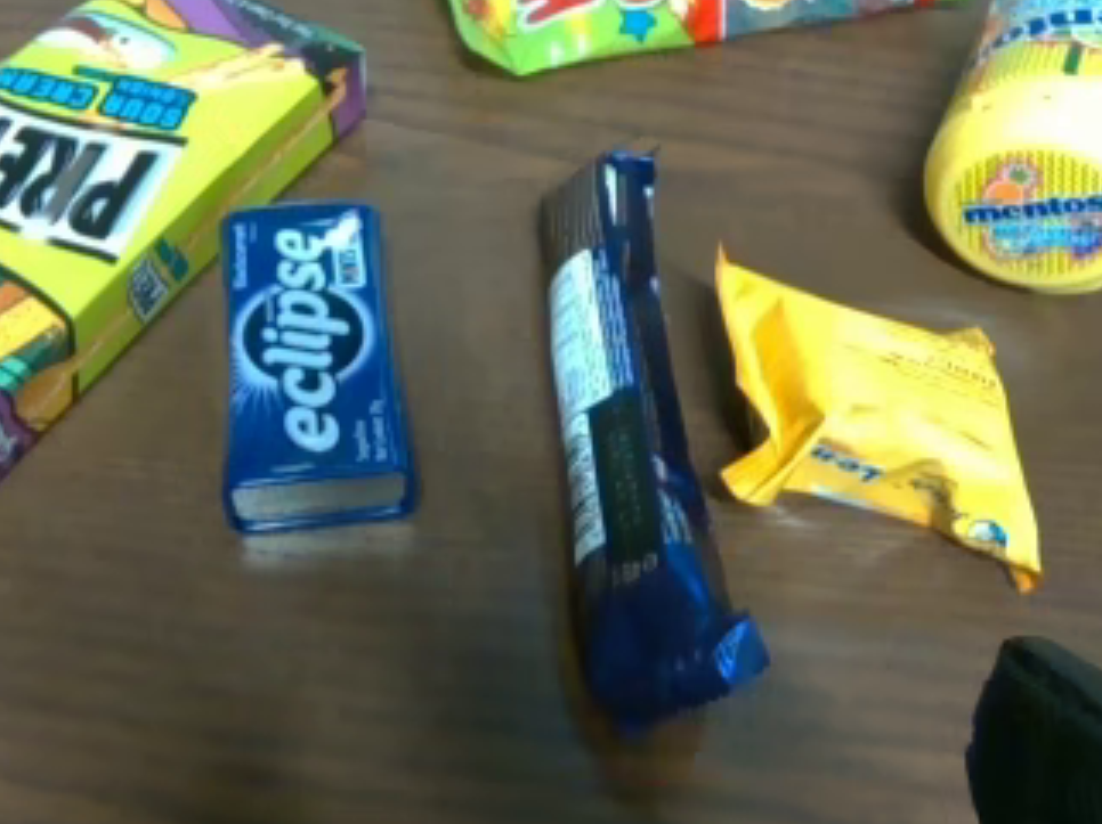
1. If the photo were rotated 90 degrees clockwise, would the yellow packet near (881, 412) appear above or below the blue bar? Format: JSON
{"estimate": "below"}
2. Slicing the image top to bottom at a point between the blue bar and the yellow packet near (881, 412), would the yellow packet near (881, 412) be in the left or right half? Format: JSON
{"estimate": "right"}
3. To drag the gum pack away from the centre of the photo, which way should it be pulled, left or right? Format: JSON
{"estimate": "left"}
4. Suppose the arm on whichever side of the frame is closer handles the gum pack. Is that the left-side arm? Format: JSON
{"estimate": "yes"}
